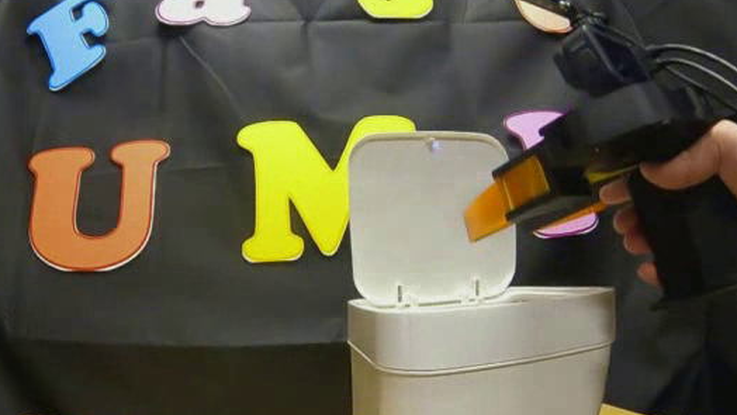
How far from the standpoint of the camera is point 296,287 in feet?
2.418

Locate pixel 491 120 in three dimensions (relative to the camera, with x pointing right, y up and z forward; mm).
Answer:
(262, 204, 900)

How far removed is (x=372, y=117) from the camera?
86.1cm

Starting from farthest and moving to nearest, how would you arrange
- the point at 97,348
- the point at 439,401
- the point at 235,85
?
1. the point at 235,85
2. the point at 97,348
3. the point at 439,401

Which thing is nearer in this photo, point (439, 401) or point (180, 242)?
point (439, 401)

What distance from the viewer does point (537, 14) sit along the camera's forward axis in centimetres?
100.1

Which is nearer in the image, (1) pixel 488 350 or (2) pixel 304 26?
(1) pixel 488 350

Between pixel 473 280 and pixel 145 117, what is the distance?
0.690 meters

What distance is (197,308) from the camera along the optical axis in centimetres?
68.8

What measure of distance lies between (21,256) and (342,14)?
87.7 centimetres

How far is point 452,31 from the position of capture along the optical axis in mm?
961

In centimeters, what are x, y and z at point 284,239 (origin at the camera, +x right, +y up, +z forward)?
(-14.3, -6.3, 76.0)

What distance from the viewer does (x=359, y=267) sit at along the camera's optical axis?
0.444 m

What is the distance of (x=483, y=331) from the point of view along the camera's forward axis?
26.6 cm

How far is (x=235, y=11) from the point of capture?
881mm

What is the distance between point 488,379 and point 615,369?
0.725 metres

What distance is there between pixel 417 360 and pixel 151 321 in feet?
1.875

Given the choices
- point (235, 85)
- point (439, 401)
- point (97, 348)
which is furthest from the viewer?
point (235, 85)

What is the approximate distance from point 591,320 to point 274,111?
27.84 inches

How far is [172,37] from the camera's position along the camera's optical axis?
0.835 meters

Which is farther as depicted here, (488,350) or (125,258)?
(125,258)

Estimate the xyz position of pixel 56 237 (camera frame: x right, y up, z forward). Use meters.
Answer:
(-0.558, -0.052, 0.670)

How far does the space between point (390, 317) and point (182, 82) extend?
2.476ft
